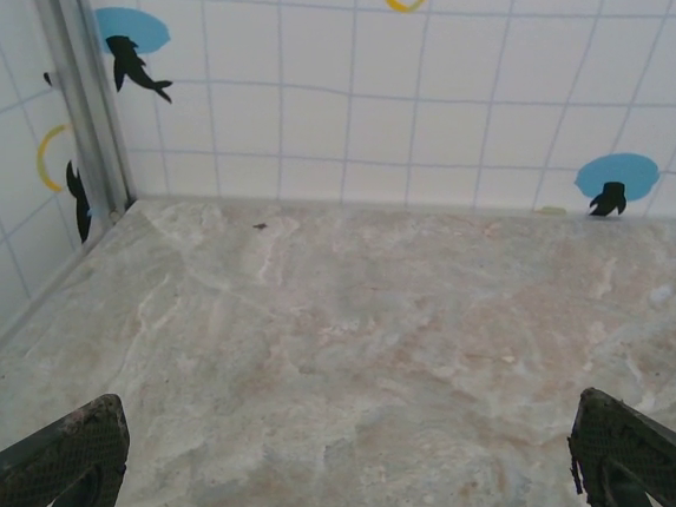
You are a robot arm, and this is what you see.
[INFO] the tiled wall at pixel (439, 92) range from camera: 47.6 centimeters
[INFO] distance camera to point (381, 281): 39.6 centimeters
[INFO] farther target (point (257, 38), point (243, 415)): point (257, 38)
